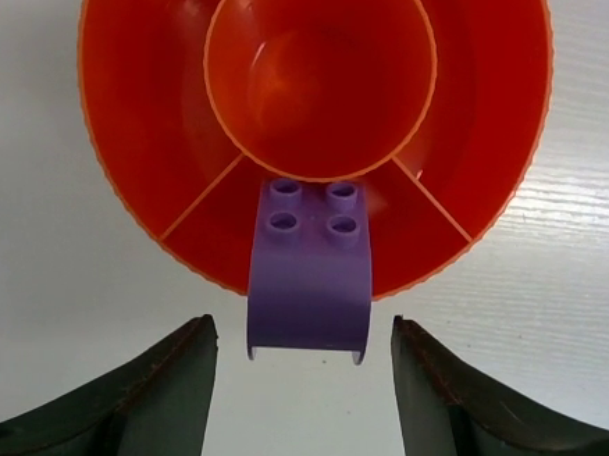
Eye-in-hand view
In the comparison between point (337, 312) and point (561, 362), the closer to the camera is point (337, 312).
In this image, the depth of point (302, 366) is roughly 28 centimetres.
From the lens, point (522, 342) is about 28 centimetres away.
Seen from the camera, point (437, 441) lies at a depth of 9 centimetres.
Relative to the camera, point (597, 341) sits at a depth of 28 centimetres.
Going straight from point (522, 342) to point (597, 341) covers 4 centimetres.
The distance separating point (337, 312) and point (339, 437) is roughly 18 centimetres.
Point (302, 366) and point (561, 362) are 14 centimetres apart.
